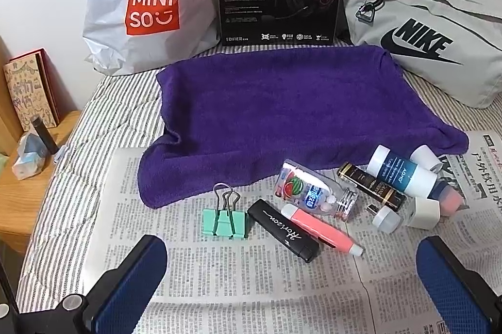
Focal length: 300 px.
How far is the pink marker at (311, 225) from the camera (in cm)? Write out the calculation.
Real size ~ 9.0 cm
Endpoints: (281, 208), (362, 254)
Apparent size = sqrt((362 - 281)**2 + (254 - 208)**2) = 93 px
Depth = focal length * real size / apparent size = 300 * 9.0 / 93 = 29.0 cm
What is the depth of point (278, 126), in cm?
37.4
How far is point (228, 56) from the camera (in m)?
0.43
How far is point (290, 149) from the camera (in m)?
0.31
